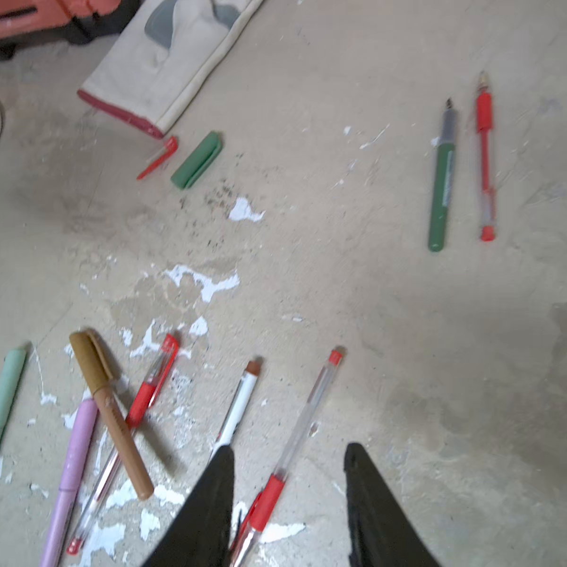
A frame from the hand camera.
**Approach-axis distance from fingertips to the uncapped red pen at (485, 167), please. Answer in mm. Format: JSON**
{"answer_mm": 184}

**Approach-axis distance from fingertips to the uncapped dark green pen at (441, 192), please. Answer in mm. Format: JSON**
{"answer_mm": 173}

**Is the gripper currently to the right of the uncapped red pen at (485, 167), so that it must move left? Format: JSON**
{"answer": false}

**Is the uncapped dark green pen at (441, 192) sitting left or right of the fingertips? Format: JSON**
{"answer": "right"}

